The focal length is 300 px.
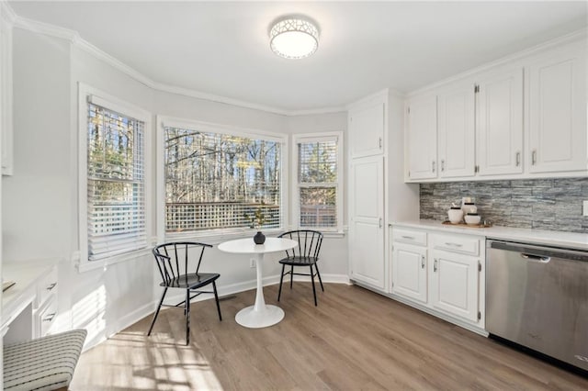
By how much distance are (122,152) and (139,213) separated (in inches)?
24.0

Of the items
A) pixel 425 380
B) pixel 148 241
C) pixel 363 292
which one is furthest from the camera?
pixel 363 292

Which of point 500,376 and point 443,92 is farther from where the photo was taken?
point 443,92

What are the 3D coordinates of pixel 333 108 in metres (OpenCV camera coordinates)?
(0.52, -1.16, 3.96)

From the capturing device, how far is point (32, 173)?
2.13 m

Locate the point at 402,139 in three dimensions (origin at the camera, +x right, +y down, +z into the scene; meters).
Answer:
(1.29, -0.67, 3.51)

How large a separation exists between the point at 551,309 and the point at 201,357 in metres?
2.63

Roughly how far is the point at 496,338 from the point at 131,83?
157 inches

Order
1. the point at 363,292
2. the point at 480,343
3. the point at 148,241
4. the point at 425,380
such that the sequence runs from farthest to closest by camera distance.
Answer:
the point at 363,292, the point at 148,241, the point at 480,343, the point at 425,380

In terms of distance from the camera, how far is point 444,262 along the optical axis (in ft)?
9.29

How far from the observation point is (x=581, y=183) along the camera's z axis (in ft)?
8.10

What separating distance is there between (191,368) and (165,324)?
0.80 m

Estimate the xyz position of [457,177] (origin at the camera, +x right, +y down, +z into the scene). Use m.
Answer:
(1.66, -0.18, 3.01)

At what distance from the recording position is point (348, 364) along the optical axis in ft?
7.19

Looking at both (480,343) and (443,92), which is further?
(443,92)

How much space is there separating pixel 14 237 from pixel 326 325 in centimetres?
255

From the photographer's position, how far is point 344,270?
3973 millimetres

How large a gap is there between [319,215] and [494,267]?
2.10 metres

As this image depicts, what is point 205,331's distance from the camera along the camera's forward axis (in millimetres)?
2676

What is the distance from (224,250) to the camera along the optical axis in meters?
2.87

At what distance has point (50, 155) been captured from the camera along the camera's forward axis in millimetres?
2186

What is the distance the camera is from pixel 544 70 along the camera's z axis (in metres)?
2.43

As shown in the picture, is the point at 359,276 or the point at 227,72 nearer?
the point at 227,72
